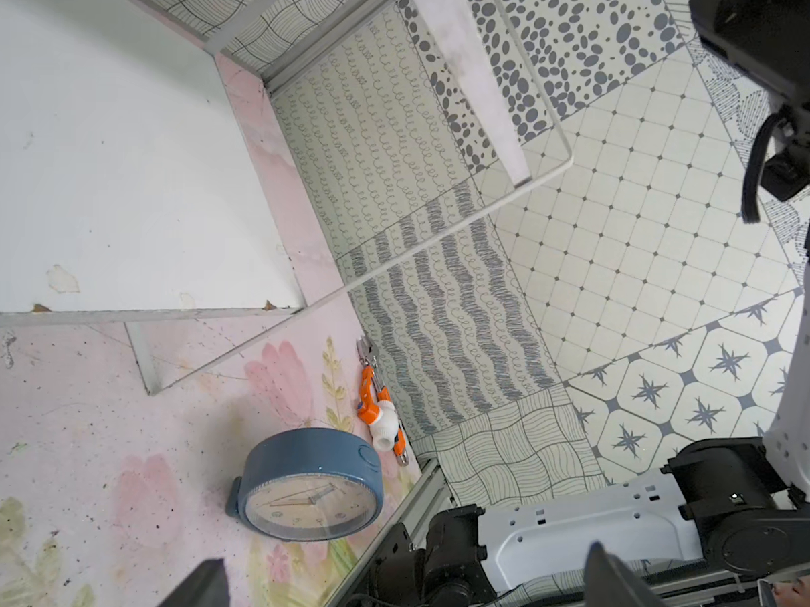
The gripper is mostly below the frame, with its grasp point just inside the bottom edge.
> If the hand keeps moving straight where it points, how far until the fingertips are level with the blue clock? Give it in meters.
0.212 meters
> What direction, left or right, puts the gripper in line with the blue clock?
left
